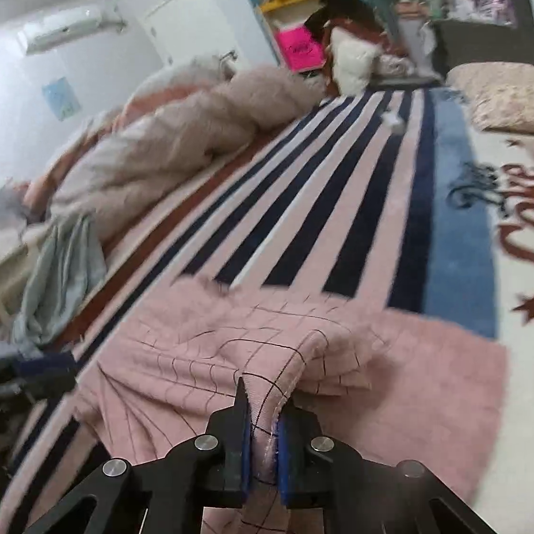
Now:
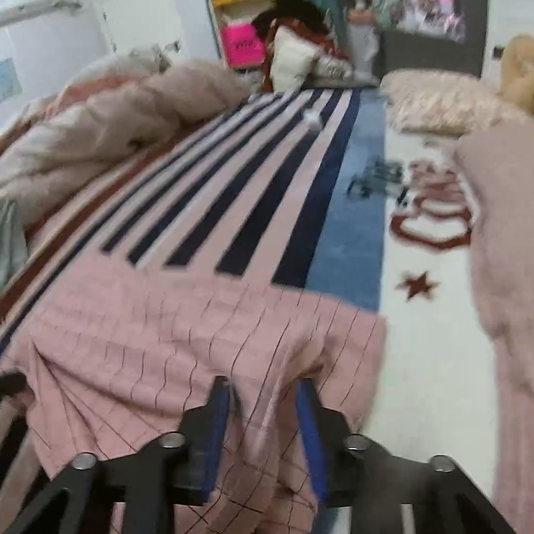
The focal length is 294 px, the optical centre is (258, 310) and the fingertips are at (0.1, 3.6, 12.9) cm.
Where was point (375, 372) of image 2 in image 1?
[497, 408]
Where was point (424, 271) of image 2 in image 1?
out of view
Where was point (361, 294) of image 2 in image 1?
[480, 318]
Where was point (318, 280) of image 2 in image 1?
[437, 303]
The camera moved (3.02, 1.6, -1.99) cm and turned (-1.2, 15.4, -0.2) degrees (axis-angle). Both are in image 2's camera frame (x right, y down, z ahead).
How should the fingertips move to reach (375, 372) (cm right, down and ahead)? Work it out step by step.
In image 1: (497, 408)
Lens distortion: too large to triangulate
Depth by eye ≈ 18.3 cm
Right of the camera ≈ 7.8 cm
Down from the camera ≈ 4.1 cm
From the fingertips = (right, down, depth) - fingertips = (7.8, 4.1, 18.3) - (0.1, 3.6, 12.9) = (7.7, 0.5, 5.4) cm
Between the fingers? no
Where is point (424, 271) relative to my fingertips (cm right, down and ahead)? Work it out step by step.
In image 1: out of view, so can't triangulate
Depth by eye ≈ 23.5 cm
Right of the camera ≈ 15.0 cm
Down from the camera ≈ -3.6 cm
From the fingertips = (right, down, depth) - fingertips = (15.0, -3.6, 23.5) - (0.1, 3.6, 12.9) = (14.9, -7.2, 10.6) cm
Between the fingers? no
